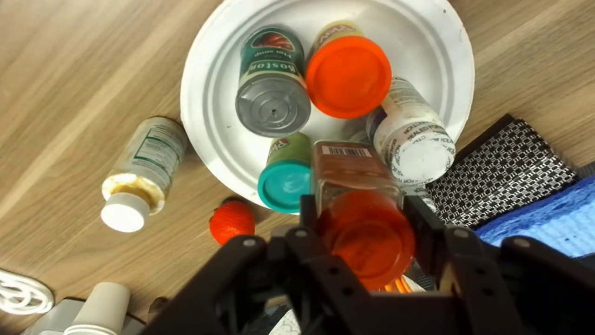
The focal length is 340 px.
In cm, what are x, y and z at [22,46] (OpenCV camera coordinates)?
(-19.9, -8.8, 24.5)

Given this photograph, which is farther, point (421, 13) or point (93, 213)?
point (93, 213)

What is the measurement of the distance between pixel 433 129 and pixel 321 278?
0.135m

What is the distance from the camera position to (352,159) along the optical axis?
199mm

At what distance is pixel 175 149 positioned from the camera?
0.268 metres

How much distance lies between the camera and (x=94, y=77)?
26.0 cm

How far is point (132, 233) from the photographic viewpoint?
37.7 cm

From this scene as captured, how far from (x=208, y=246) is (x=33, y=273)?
232 millimetres

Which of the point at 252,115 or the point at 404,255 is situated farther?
the point at 252,115

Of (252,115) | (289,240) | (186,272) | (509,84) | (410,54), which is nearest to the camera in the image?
(289,240)

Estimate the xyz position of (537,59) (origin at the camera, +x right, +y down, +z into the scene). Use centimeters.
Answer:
(17.7, -8.2, 25.4)

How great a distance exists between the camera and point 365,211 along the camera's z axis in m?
0.145

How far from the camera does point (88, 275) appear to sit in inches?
16.82

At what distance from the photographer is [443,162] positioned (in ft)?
0.672

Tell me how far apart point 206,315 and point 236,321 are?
0.020 m

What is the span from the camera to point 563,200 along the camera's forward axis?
0.248 metres

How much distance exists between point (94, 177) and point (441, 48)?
1.044 ft

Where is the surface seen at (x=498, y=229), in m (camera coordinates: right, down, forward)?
(0.154, 0.047, 0.265)

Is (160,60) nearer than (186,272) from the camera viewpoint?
Yes

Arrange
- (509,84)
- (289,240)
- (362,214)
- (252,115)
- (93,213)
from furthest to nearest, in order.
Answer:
(93,213) > (509,84) > (252,115) > (362,214) > (289,240)

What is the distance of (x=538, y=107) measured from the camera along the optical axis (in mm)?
280

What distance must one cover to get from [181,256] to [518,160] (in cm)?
35.6

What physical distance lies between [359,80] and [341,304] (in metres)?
0.151
